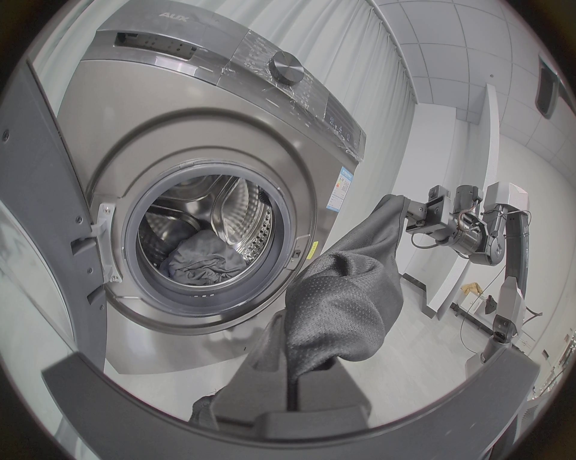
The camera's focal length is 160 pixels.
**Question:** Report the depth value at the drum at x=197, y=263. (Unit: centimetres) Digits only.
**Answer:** 38.4

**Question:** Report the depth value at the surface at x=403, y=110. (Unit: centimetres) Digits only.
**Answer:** 150.3

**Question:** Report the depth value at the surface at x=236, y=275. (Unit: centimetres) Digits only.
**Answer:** 41.2

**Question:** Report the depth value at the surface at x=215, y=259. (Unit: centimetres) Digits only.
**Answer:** 41.5

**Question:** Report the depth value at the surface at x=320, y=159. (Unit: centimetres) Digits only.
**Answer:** 30.2

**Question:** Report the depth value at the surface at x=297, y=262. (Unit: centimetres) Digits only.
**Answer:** 41.2

